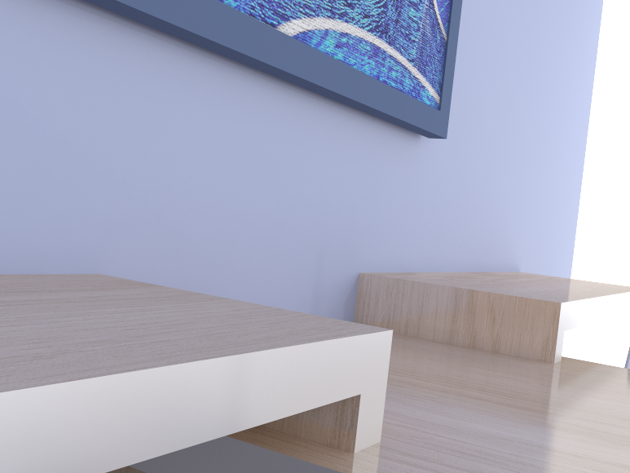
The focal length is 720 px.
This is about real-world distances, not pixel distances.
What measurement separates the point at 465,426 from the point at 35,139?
0.64m

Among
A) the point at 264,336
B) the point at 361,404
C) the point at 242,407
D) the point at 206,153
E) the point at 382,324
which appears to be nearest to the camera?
the point at 242,407

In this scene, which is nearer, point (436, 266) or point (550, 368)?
point (550, 368)

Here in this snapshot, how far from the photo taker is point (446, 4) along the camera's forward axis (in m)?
1.76

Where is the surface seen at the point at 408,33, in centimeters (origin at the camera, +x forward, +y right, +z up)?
(160, 21, 45)

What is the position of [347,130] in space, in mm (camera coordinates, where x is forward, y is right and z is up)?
(1559, 71, 229)

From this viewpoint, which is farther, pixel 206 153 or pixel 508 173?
pixel 508 173

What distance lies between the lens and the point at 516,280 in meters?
2.08

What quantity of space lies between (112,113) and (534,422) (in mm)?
706

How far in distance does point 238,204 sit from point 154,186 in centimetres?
21

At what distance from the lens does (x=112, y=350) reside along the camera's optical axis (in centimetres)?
52

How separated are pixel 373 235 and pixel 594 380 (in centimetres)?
62

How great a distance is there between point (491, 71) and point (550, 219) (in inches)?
40.3

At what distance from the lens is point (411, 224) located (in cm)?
188

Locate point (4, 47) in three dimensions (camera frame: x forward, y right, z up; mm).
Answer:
(866, -368, 224)

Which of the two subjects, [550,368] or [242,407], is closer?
[242,407]

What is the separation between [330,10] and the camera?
4.35ft

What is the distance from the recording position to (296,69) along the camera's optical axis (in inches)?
49.2

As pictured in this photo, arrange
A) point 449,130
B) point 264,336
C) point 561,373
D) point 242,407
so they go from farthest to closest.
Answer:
point 449,130 > point 561,373 > point 264,336 > point 242,407

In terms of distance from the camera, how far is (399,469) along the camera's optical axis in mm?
697

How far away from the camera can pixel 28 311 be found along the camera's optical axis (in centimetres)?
64

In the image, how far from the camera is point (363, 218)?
166cm

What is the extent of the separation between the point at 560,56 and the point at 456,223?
3.92 ft
